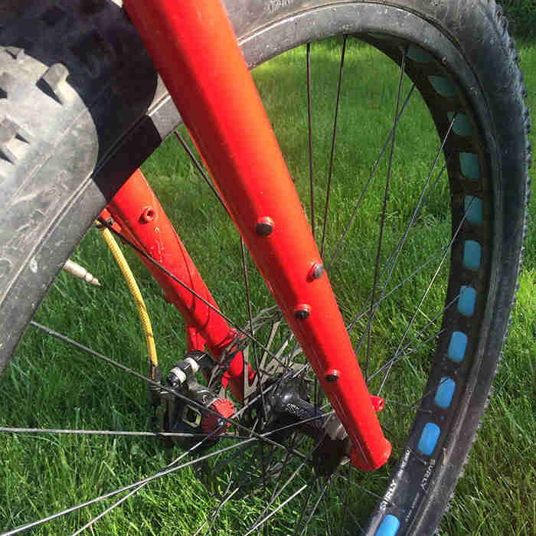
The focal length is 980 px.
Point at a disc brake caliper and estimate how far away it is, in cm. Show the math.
Pixel: (194, 400)
Opposite edges: (181, 359), (214, 439)
Size in pixels = sqrt((214 - 181)^2 + (439 - 359)^2) = 87 px
True size ≈ 7.7 cm
Distance from the camera = focal length * true size / size in pixels = 980 * 7.7 / 87 = 86.7 cm
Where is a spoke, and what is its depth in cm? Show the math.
Pixel: (383, 215)
Opposite edges: (364, 378), (403, 52)
Size in pixels = sqrt((403 - 364)^2 + (378 - 52)^2) = 328 px
True size ≈ 28.7 cm
Distance from the camera = focal length * true size / size in pixels = 980 * 28.7 / 328 = 85.8 cm
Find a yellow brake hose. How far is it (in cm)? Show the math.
Pixel: (135, 295)
Opposite edges: (99, 223), (156, 380)
Size in pixels = sqrt((156 - 99)^2 + (380 - 223)^2) = 167 px
True size ≈ 15.5 cm
Distance from the camera = focal length * true size / size in pixels = 980 * 15.5 / 167 = 91.0 cm
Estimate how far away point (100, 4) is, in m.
0.584
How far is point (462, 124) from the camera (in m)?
0.873
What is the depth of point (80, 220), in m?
0.587
